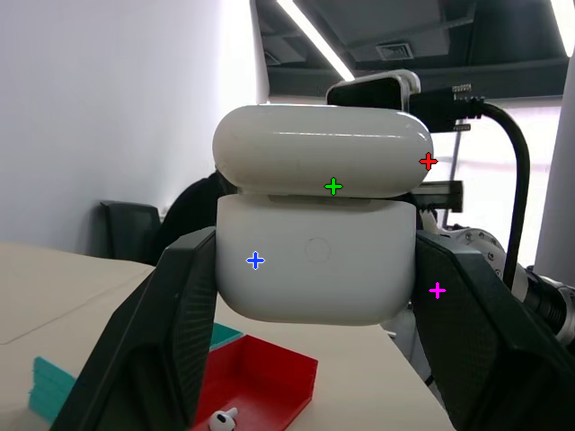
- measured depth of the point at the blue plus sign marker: 8.6 cm
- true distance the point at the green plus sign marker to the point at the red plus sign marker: 2.2 cm
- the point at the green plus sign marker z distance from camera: 8.1 cm
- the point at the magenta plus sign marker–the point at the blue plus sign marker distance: 4.2 cm
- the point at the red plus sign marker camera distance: 8.0 cm
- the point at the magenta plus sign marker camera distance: 7.9 cm
